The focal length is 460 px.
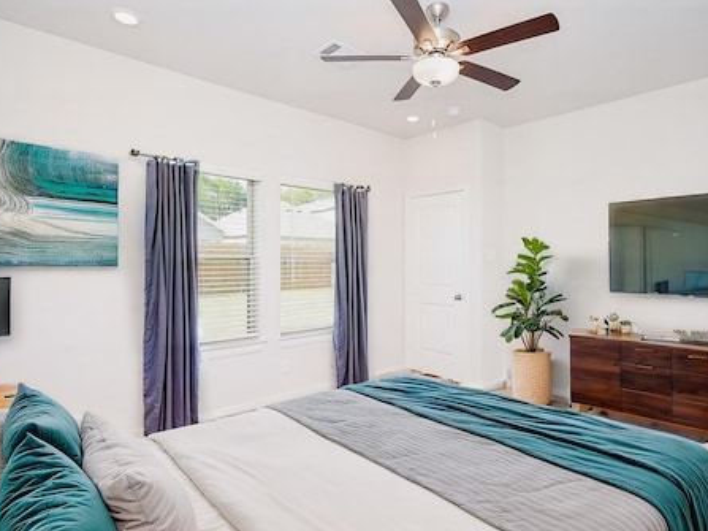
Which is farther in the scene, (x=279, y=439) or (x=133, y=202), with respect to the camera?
(x=133, y=202)

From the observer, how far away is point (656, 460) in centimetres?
160

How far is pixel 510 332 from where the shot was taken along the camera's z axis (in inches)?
171

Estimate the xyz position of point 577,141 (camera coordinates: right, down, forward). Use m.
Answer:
(2.21, -1.22, 4.38)

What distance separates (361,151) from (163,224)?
2327 mm

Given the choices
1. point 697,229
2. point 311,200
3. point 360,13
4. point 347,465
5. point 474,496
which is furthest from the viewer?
point 311,200

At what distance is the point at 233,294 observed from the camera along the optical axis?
421 cm

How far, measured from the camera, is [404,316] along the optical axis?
549cm

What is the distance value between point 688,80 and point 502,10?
206 cm

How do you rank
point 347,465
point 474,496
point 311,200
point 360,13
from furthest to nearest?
1. point 311,200
2. point 360,13
3. point 347,465
4. point 474,496

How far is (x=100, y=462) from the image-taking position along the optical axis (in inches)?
51.4

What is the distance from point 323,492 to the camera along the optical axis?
152cm

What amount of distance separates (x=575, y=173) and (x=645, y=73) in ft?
3.65

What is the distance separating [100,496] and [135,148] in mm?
3020

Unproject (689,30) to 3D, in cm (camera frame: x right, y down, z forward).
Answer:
(218, -152, 283)

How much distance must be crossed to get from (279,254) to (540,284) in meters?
2.53

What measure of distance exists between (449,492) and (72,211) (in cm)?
306

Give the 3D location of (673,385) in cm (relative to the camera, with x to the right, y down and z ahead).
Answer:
(241, 91, 332)

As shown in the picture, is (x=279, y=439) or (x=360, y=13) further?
(x=360, y=13)

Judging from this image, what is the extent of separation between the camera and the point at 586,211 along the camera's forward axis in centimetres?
433

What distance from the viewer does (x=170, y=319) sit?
11.9 ft

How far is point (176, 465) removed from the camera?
1814 millimetres

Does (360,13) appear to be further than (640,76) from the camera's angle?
No
